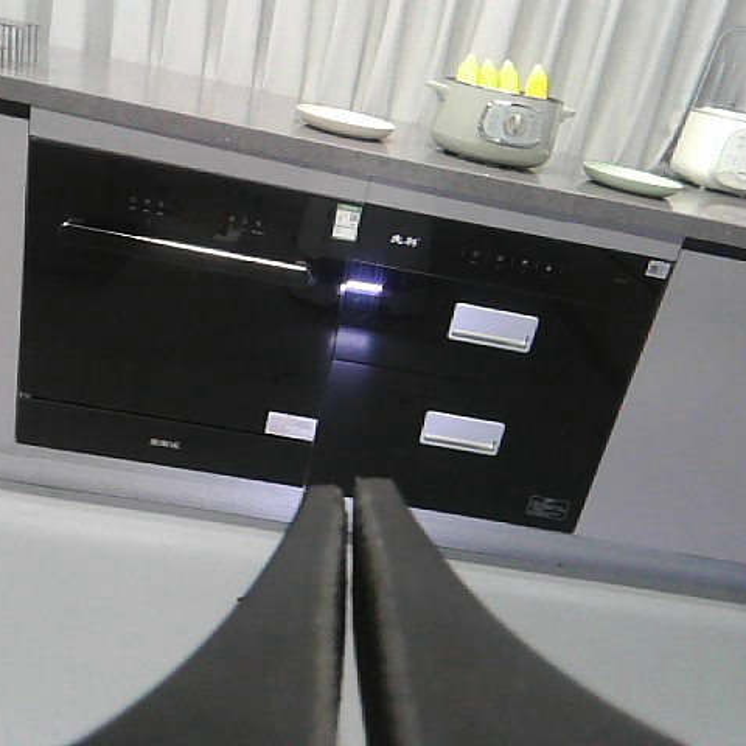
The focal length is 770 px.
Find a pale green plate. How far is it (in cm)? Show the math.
Pixel: (634, 181)
Opposite edges: (585, 170), (679, 191)
Span in the image = sqrt((679 - 585)^2 + (191 - 170)^2) = 96 px
Physical span: about 18.0 cm
Distance from the camera = focal length * physical span / span in the image = 770 * 18.0 / 96 = 144.4 cm
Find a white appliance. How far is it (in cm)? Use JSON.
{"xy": [740, 111], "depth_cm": 180.7}
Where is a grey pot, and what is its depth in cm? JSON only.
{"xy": [495, 128], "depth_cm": 141.1}
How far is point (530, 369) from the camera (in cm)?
151.0
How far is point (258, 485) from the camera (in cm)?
160.7
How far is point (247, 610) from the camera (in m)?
0.085
